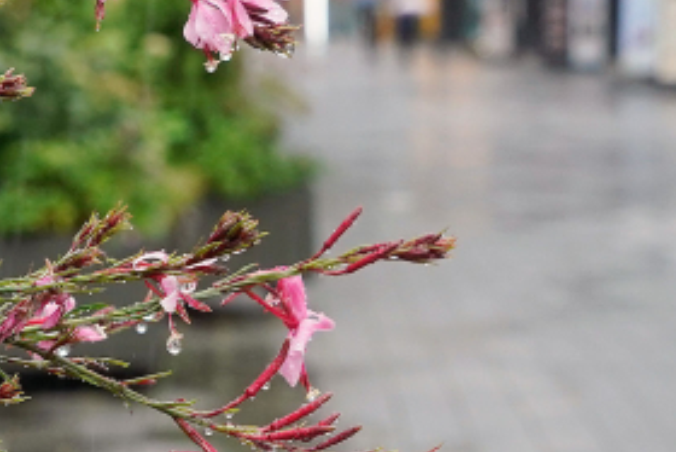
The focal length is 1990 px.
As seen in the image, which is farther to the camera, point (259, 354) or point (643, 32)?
point (643, 32)

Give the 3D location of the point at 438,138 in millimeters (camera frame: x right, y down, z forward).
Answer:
(1180, -1024, 23530)

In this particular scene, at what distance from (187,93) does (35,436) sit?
11.7 feet

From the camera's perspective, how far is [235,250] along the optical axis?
137 centimetres

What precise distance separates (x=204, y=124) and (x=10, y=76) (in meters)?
8.49

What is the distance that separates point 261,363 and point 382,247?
6.59 meters

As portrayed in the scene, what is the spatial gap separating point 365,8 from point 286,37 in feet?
246

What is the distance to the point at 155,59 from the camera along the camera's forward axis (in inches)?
376

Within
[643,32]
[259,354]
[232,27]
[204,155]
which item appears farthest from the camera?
[643,32]

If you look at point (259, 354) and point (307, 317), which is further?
point (259, 354)

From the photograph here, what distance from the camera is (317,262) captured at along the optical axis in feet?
4.53

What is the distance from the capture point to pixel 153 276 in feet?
4.72

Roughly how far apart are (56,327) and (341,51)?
77.6 meters

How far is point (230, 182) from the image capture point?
960 centimetres

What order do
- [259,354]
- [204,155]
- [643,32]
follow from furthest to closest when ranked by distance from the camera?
[643,32] → [204,155] → [259,354]

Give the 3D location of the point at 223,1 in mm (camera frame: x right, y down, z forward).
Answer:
(-77, -150, 1340)

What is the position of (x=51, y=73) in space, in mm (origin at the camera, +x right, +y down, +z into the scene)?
(-1132, -606, 8007)

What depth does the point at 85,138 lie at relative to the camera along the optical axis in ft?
26.0

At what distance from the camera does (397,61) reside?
202ft

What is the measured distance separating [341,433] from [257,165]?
329 inches

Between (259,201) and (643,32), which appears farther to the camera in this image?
(643,32)

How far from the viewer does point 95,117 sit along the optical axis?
26.2 feet

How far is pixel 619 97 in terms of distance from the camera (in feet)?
115
